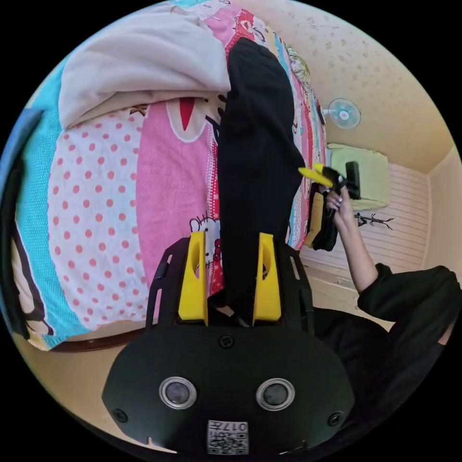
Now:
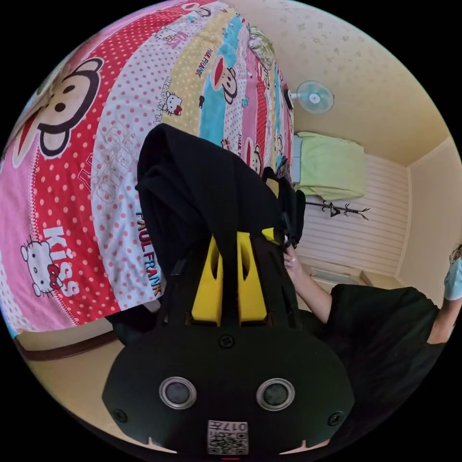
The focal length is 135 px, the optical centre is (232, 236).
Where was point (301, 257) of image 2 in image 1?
[329, 264]
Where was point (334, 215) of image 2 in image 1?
[361, 225]
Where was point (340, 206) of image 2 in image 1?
[366, 216]
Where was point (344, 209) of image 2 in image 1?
[370, 219]
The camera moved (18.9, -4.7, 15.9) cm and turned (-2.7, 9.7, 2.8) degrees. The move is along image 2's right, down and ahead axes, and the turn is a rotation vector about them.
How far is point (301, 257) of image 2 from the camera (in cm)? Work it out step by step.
Match in image 1: (329, 264)
Lens distortion: too large to triangulate
Depth: about 234.1 cm
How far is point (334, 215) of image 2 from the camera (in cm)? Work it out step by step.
Match in image 1: (361, 225)
Lens distortion: too large to triangulate
Depth: about 182.9 cm
